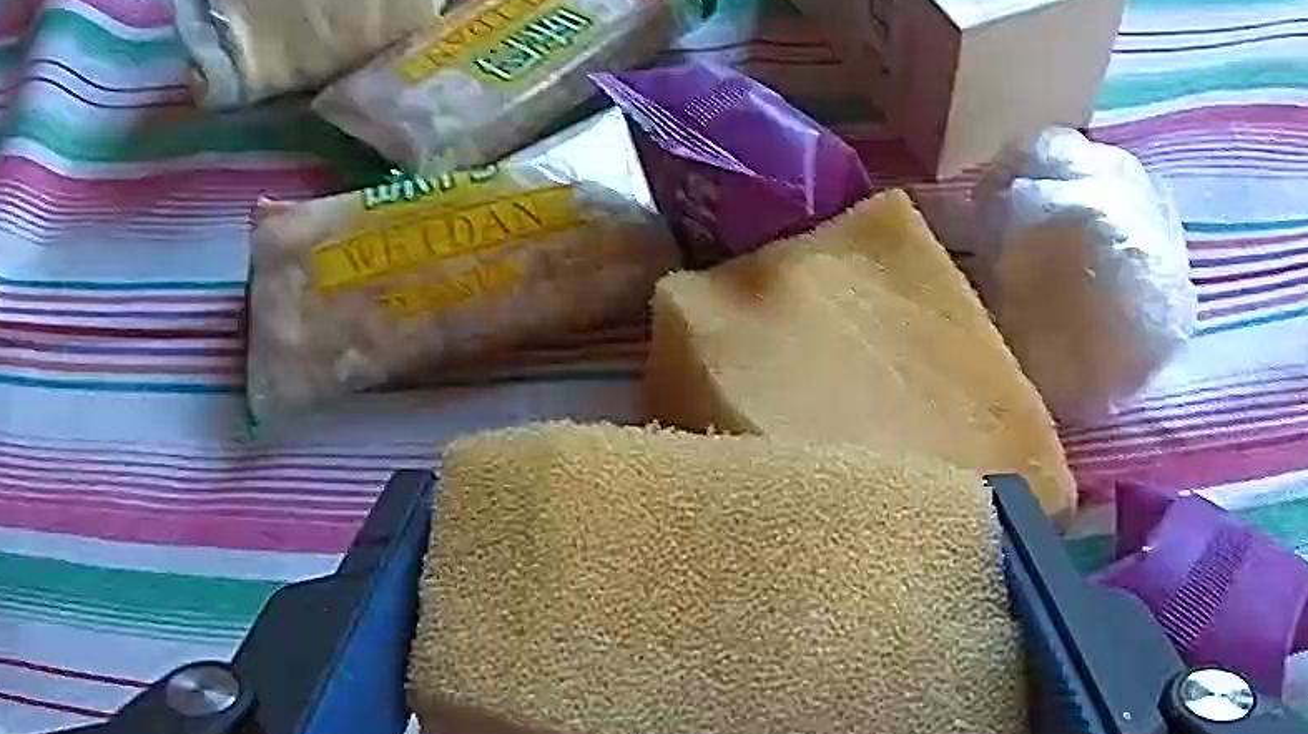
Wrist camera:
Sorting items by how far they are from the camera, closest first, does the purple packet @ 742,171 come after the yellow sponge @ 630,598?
yes

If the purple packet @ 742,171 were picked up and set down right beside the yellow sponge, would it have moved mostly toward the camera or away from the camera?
toward the camera

